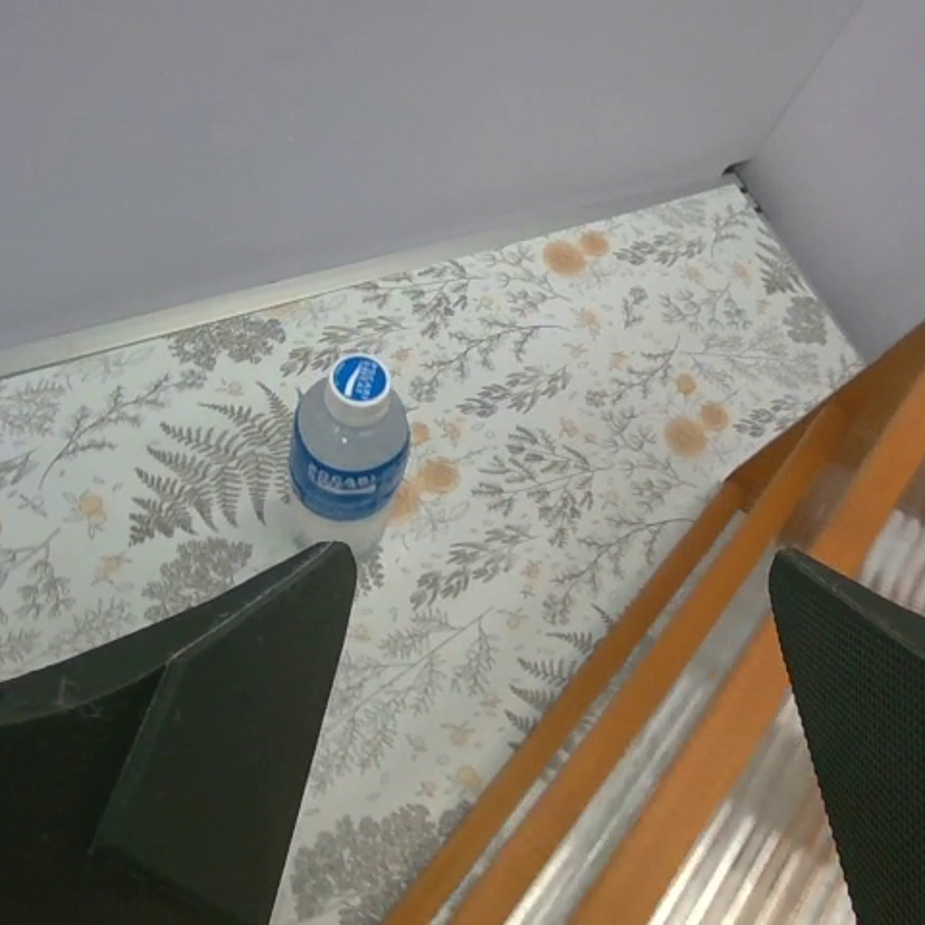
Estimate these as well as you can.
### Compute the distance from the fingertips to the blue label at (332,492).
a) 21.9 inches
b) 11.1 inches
b

